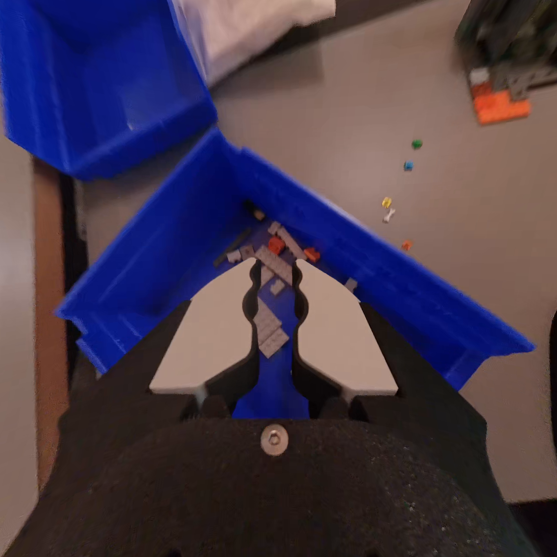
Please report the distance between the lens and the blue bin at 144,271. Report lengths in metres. 0.243 m
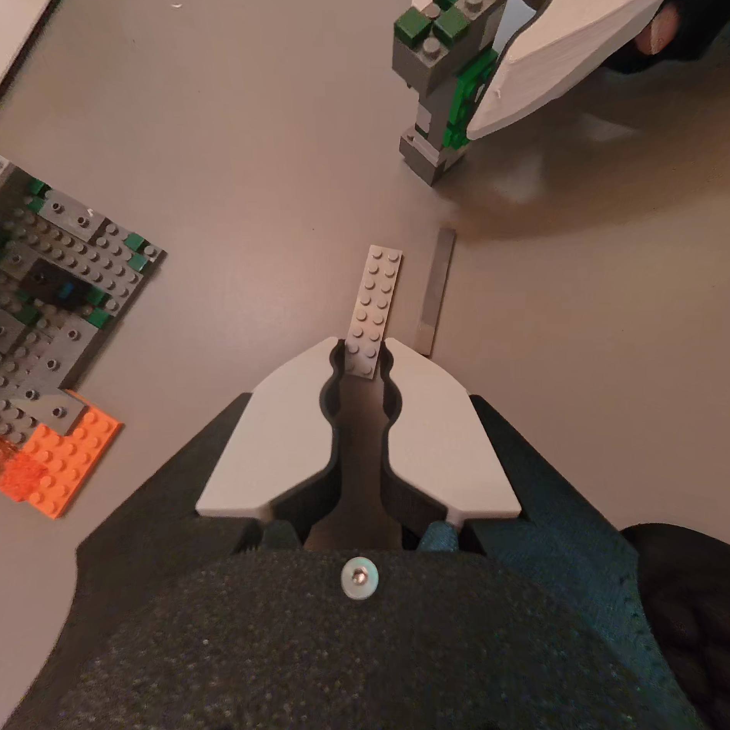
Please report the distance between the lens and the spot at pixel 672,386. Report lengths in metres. 0.139 m
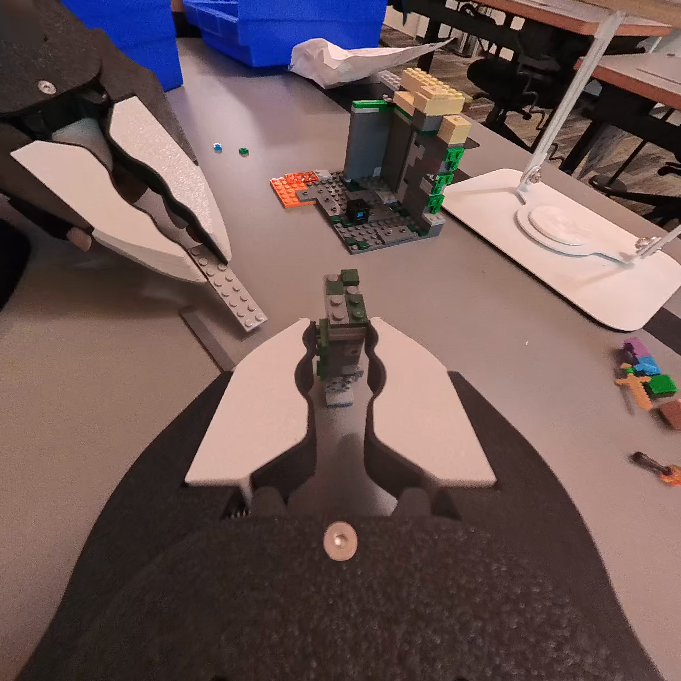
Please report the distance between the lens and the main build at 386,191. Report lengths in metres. 0.300 m
